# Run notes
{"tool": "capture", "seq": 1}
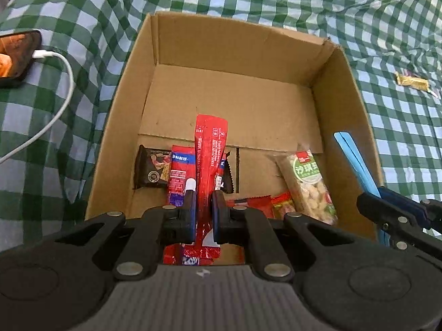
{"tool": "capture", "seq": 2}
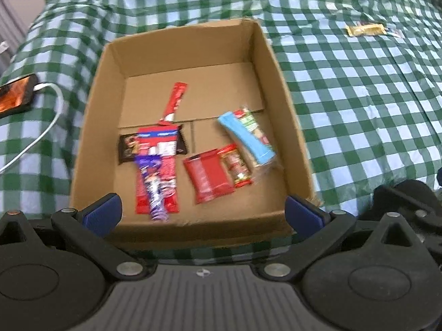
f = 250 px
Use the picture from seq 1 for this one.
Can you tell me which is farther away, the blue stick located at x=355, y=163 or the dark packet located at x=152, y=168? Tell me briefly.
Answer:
It would be the dark packet.
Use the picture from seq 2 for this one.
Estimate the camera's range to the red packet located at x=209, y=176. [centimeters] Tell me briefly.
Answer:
The camera is 35.3cm from the red packet located at x=209, y=176.
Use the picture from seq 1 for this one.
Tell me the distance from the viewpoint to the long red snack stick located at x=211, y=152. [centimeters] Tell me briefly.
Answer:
The camera is 16.7cm from the long red snack stick located at x=211, y=152.
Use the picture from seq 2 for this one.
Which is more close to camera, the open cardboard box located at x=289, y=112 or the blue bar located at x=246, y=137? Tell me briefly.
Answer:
Closer: the open cardboard box
